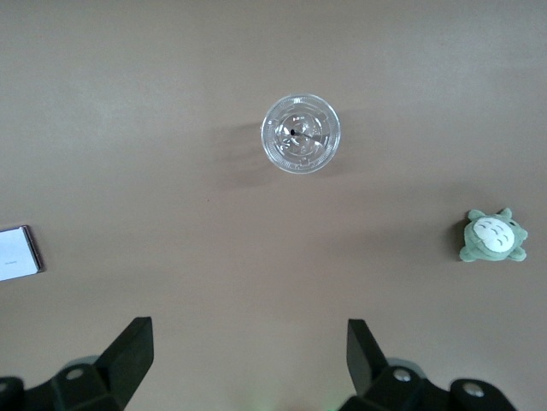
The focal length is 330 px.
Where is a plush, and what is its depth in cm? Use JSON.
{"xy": [494, 237], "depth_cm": 53.2}
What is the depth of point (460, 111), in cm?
54.9
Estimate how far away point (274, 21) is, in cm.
51.1
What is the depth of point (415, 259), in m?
0.604
